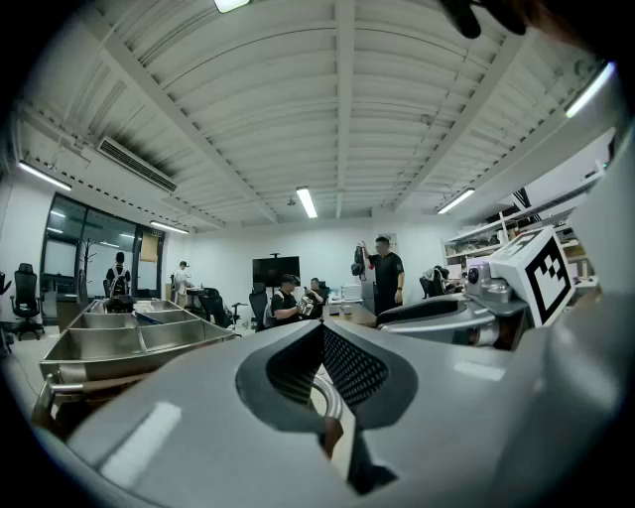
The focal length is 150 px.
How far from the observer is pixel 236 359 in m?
0.051

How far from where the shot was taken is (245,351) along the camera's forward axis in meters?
0.059

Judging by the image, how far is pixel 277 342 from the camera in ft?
0.232

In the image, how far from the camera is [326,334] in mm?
93

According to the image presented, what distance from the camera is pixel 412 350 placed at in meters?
0.057

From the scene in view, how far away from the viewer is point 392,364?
51mm
